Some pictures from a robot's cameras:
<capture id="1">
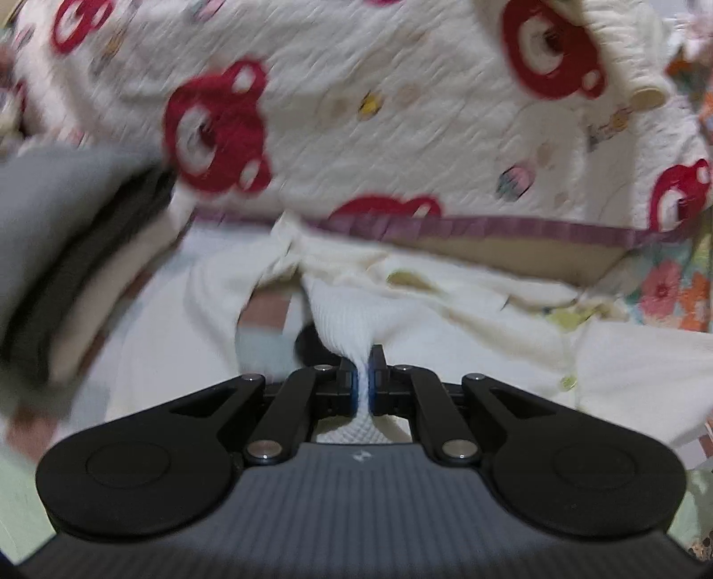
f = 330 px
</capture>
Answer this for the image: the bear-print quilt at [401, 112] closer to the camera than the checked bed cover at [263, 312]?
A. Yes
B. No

B

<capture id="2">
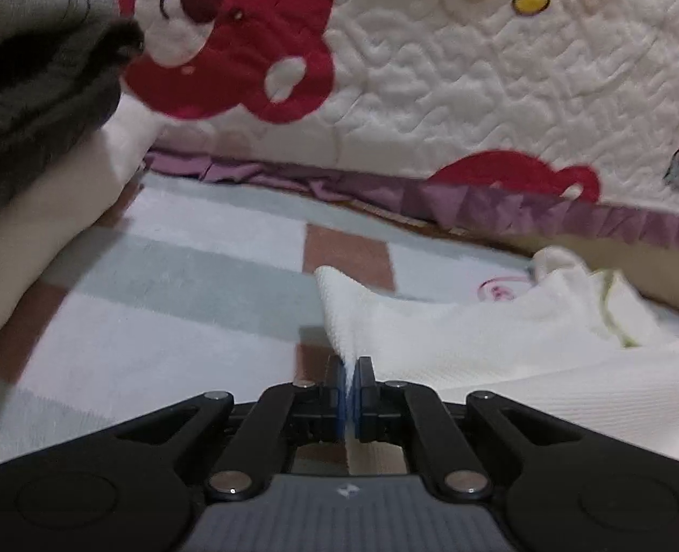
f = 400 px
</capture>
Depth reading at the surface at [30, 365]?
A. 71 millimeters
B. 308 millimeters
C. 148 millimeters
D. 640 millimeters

C

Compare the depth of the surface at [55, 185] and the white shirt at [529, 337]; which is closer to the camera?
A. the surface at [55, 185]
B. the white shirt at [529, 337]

A

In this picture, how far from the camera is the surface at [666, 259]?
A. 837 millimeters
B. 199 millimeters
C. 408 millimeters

C

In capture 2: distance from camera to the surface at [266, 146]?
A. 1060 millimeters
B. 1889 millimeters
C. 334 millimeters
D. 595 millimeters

C

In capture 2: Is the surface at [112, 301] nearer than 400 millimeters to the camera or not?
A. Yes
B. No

A

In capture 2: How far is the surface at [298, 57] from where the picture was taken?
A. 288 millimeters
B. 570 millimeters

A

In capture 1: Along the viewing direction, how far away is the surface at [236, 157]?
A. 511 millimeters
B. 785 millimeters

A

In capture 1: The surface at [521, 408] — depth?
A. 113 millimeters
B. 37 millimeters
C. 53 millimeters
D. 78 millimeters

D

